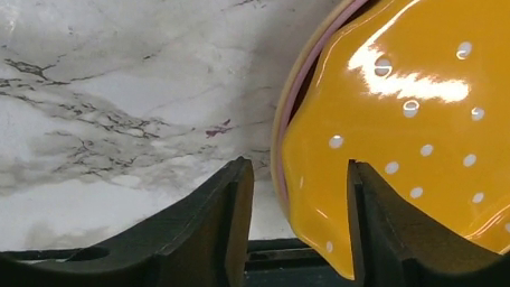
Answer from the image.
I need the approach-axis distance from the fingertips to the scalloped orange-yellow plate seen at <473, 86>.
3.1 inches
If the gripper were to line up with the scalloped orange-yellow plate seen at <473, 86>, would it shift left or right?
right
